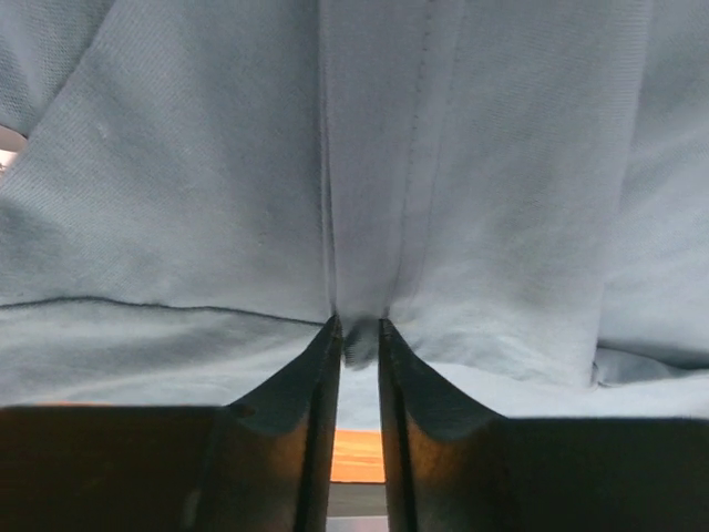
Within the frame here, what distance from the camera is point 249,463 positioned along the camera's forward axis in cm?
4.0

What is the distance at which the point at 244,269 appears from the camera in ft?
0.406

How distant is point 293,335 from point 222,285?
0.034 m

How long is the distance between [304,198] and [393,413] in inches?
2.23

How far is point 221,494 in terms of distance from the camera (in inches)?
1.31

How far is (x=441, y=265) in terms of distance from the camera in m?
0.133

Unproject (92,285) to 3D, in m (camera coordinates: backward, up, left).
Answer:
(-0.114, -0.004, 0.072)

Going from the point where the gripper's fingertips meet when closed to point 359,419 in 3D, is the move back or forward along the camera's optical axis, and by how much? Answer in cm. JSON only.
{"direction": "forward", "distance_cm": 8.5}

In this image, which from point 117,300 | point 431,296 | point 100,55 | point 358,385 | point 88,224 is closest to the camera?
point 100,55

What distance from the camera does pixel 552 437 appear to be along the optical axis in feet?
0.106

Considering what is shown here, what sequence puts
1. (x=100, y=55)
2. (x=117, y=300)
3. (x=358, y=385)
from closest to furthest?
(x=100, y=55), (x=117, y=300), (x=358, y=385)

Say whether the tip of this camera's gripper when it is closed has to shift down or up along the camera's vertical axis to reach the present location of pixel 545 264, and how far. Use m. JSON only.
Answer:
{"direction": "up", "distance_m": 0.022}

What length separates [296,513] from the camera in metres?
0.062

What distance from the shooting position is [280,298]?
13.8cm

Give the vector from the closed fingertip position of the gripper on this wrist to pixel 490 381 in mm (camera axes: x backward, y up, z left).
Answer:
(-44, -30, -59)

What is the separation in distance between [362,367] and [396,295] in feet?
0.157

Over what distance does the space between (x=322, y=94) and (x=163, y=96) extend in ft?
0.099

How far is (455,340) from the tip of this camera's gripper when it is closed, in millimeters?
42

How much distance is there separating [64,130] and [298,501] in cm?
8.0

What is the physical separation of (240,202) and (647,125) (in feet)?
0.325

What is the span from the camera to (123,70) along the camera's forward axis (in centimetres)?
7.7

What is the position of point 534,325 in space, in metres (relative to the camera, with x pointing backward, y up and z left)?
(-0.154, -0.020, -0.062)

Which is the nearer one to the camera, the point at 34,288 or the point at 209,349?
the point at 34,288

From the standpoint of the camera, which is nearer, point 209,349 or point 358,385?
point 209,349

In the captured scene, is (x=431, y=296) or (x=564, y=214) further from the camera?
(x=431, y=296)

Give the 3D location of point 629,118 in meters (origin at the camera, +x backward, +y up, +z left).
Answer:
(-0.095, 0.033, -0.059)

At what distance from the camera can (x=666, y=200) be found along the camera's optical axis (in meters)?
0.126
